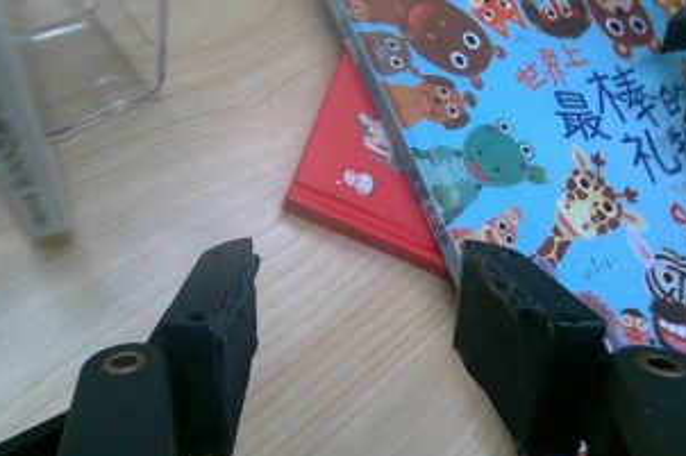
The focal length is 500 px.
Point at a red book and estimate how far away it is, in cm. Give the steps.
Location: (350, 193)
Edges: (294, 212), (396, 166)
Span in the image = sqrt((396 - 294)^2 + (212 - 166)^2) = 112 px
Real span: about 4.9 cm
Depth = focal length * real span / span in the image = 500 * 4.9 / 112 = 21.9 cm
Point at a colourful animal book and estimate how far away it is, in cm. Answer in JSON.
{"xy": [530, 94], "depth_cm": 23.4}
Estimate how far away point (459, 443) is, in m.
0.193
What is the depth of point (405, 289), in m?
0.208
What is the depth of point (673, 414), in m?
0.060
